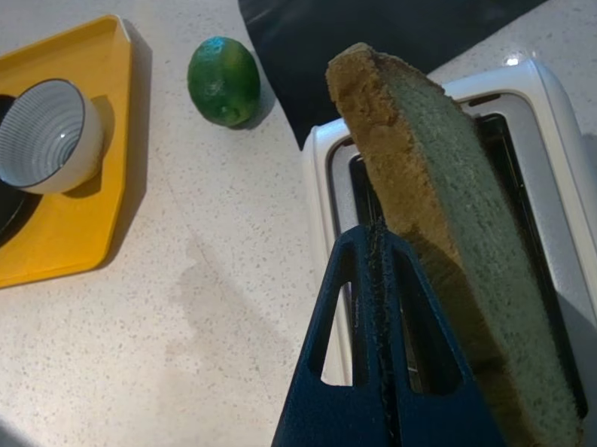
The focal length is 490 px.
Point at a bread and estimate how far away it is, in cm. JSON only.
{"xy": [493, 320], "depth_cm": 13.5}
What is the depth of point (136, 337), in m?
0.452
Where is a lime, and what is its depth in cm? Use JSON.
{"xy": [222, 69], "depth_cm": 42.4}
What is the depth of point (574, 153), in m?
0.197
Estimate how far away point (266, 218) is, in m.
0.436
